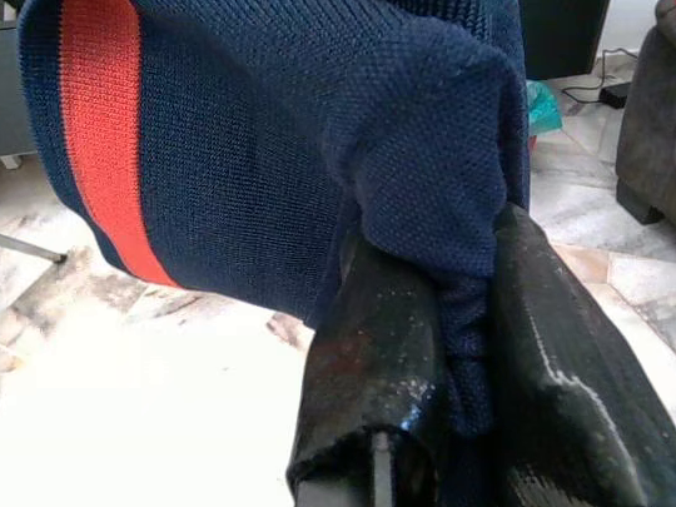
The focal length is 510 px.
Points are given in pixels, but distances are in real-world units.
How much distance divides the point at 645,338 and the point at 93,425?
1.092 metres

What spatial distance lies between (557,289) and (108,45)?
9.3 cm

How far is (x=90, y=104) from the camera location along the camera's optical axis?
0.108 m

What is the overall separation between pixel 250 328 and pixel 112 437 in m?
0.325

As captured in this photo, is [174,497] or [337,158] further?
[174,497]

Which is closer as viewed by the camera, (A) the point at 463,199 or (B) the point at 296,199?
(A) the point at 463,199

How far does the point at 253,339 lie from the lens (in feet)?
3.575

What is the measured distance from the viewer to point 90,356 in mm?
1098

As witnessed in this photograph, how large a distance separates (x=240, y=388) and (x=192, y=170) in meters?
0.949

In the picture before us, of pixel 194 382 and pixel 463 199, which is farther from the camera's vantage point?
pixel 194 382

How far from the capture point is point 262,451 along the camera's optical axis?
91.2 centimetres

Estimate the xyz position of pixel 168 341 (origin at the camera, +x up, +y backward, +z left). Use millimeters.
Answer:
(-187, -1107, 361)

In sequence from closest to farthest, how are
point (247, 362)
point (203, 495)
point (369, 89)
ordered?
point (369, 89) → point (203, 495) → point (247, 362)

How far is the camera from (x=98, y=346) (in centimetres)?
111.6

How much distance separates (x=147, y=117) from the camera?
0.353 ft

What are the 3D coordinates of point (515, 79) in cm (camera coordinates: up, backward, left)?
(2.3, -6.4, -2.3)

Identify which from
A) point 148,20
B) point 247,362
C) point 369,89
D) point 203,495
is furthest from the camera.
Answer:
point 247,362

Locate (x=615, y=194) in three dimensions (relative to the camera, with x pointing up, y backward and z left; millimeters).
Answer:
(162, -1361, -767)

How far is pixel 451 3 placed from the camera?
0.067 metres

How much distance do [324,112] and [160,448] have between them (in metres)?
0.992

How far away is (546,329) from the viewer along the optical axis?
0.184 ft

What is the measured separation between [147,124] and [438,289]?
3.01 inches

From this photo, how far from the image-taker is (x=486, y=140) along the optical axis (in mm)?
60
